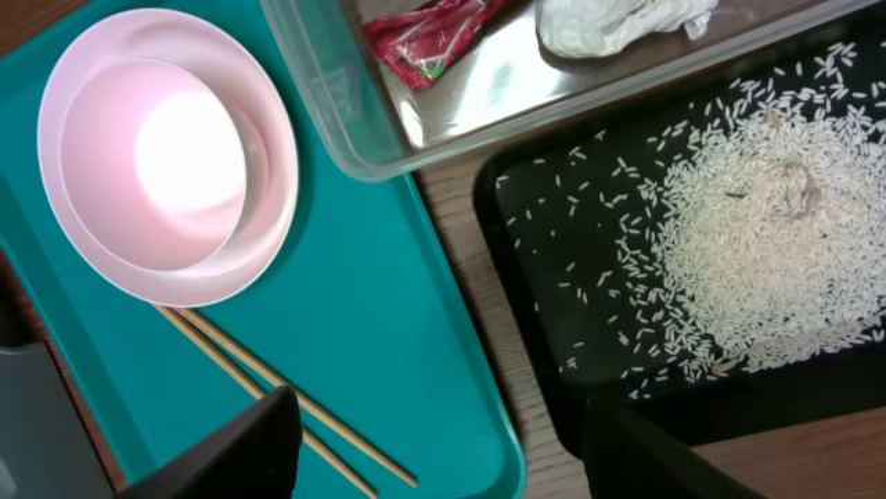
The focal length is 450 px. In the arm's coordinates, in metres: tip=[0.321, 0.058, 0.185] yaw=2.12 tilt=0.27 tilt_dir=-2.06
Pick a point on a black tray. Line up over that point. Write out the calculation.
Black tray: pixel (828, 387)
Going straight down, the gripper lands at: (483, 245)
Error right in the image ≈ 0.194 m
Error up in the image ≈ -0.070 m
Image right, in the arm's axes = (cos(yaw), sin(yaw)) = (cos(2.12), sin(2.12)) = (-0.522, 0.853)
Image up, in the arm's axes = (-sin(yaw), cos(yaw)) = (-0.853, -0.522)
Move = error right × image right + error up × image up = 0.194 × (-0.522, 0.853) + (-0.070) × (-0.853, -0.522) = (-0.042, 0.202) m
Goal = tip + move = (0.321, 0.058) + (-0.042, 0.202) = (0.279, 0.260) m
Distance to move = √((-0.042)² + 0.202²) = 0.206 m
Lined up before moving (within 0.02 m)? 0.206 ≥ 0.02, so no
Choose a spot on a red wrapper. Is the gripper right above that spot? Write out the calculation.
Red wrapper: pixel (420, 40)
Going straight down, the gripper lands at: (483, 245)
Error right in the image ≈ -0.038 m
Error up in the image ≈ 0.118 m
Image right, in the arm's axes = (cos(yaw), sin(yaw)) = (cos(2.12), sin(2.12)) = (-0.522, 0.853)
Image up, in the arm's axes = (-sin(yaw), cos(yaw)) = (-0.853, -0.522)
Move = error right × image right + error up × image up = -0.038 × (-0.522, 0.853) + 0.118 × (-0.853, -0.522) = (-0.081, -0.094) m
Goal = tip + move = (0.321, 0.058) + (-0.081, -0.094) = (0.240, -0.036) m
Distance to move = √((-0.081)² + (-0.094)²) = 0.124 m
Lined up (within 0.02 m)? 0.124 ≥ 0.02, so no
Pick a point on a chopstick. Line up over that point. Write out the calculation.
Chopstick: pixel (173, 318)
Going straight down, the gripper lands at: (483, 245)
Error right in the image ≈ -0.222 m
Error up in the image ≈ -0.061 m
Image right, in the arm's axes = (cos(yaw), sin(yaw)) = (cos(2.12), sin(2.12)) = (-0.522, 0.853)
Image up, in the arm's axes = (-sin(yaw), cos(yaw)) = (-0.853, -0.522)
Move = error right × image right + error up × image up = -0.222 × (-0.522, 0.853) + (-0.061) × (-0.853, -0.522) = (0.168, -0.158) m
Goal = tip + move = (0.321, 0.058) + (0.168, -0.158) = (0.489, -0.100) m
Distance to move = √(0.168² + (-0.158)²) = 0.231 m
Lined up before moving (within 0.02 m)? 0.231 ≥ 0.02, so no
